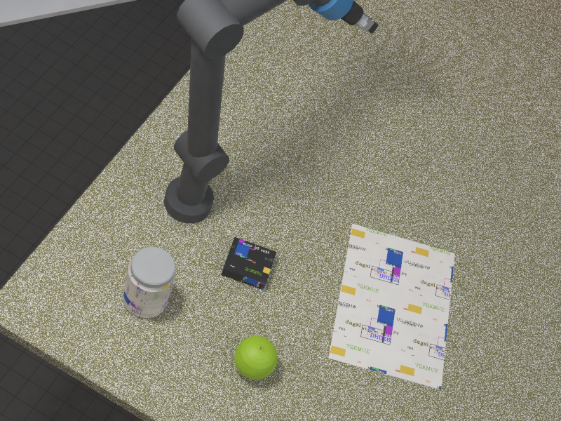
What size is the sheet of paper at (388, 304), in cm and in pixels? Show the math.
True size ≈ 21.1 cm
Edge pixels: (339, 296), (448, 315)
Apparent size = √((448 − 339)² + (315 − 296)²) = 111 px
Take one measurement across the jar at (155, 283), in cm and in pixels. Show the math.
True size ≈ 7.6 cm
Edge pixels: (126, 277), (172, 287)
Apparent size = √((172 − 126)² + (287 − 277)²) = 47 px
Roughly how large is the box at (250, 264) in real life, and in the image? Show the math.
True size ≈ 8.0 cm
Edge pixels: (228, 256), (269, 271)
Apparent size = √((269 − 228)² + (271 − 256)²) = 44 px
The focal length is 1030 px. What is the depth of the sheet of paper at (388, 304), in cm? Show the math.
Distance from the camera = focal length × true size / apparent size = 1030 × 21.1 / 111 = 195.8 cm
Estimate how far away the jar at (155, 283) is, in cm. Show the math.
Distance from the camera = focal length × true size / apparent size = 1030 × 7.6 / 47 = 166.6 cm
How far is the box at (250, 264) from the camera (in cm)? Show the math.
Distance from the camera = focal length × true size / apparent size = 1030 × 8.0 / 44 = 187.3 cm
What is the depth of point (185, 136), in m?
1.783
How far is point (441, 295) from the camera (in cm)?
195.4
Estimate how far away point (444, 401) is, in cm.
183.1
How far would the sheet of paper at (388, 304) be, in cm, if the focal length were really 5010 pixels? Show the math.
Distance from the camera = focal length × true size / apparent size = 5010 × 21.1 / 111 = 952.4 cm
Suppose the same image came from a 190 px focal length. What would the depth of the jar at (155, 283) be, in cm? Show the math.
Distance from the camera = focal length × true size / apparent size = 190 × 7.6 / 47 = 30.7 cm
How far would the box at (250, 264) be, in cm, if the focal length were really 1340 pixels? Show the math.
Distance from the camera = focal length × true size / apparent size = 1340 × 8.0 / 44 = 243.6 cm
